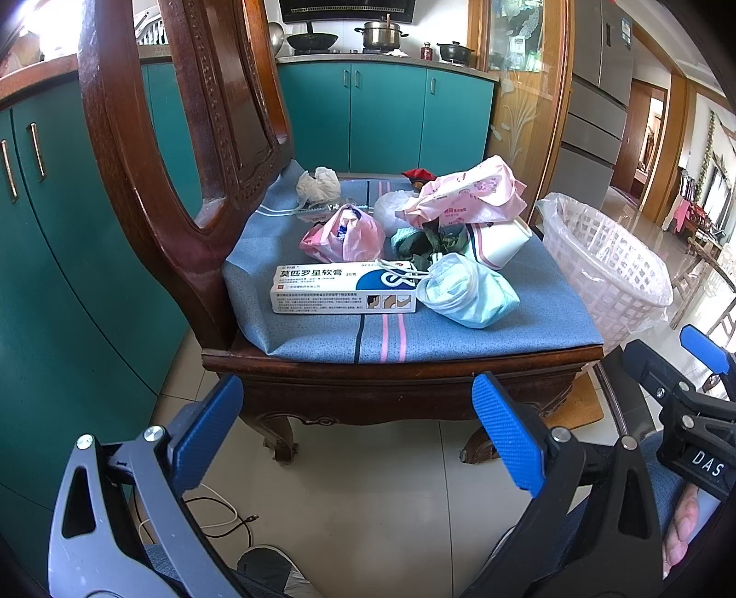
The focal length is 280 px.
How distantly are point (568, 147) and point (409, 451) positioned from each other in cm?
187.5

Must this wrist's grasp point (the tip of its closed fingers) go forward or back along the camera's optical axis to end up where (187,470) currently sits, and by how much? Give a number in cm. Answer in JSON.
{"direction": "back", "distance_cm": 7.2}

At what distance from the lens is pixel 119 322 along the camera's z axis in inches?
16.20

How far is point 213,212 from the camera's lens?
0.22 m

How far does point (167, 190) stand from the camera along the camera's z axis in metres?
0.15

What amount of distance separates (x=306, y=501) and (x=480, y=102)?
6.343 ft

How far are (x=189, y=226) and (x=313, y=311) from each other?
0.13 meters

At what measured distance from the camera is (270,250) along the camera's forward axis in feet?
1.10

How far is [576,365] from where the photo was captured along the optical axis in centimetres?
23.5

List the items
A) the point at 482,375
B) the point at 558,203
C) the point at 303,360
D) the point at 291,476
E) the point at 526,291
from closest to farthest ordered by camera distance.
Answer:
the point at 482,375
the point at 303,360
the point at 526,291
the point at 558,203
the point at 291,476

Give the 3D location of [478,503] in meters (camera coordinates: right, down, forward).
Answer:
(0.258, 0.435, 0.438)

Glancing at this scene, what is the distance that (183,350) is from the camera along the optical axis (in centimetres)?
67.8

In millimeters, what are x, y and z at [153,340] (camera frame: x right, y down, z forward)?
(-473, 103, 532)

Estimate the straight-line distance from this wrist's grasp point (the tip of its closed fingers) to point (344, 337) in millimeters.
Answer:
92

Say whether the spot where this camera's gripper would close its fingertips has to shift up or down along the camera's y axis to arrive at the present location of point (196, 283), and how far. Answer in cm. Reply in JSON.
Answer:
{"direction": "up", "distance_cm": 4.5}

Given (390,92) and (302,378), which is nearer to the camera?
(302,378)

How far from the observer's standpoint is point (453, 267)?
0.22 metres

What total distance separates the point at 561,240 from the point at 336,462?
1.881 feet

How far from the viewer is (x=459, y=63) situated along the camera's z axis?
132.8 cm

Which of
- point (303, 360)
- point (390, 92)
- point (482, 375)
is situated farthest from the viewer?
point (390, 92)

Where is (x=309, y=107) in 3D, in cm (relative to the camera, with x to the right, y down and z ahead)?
(-26.5, -106.3, 131.9)

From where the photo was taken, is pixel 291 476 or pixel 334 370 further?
pixel 291 476

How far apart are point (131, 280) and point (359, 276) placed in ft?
1.63

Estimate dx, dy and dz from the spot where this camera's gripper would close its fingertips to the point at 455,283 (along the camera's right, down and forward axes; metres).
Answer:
(0.077, -0.045, 0.081)

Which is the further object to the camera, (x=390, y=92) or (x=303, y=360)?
(x=390, y=92)

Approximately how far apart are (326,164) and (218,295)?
1.58 meters

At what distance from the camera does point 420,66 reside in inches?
44.85
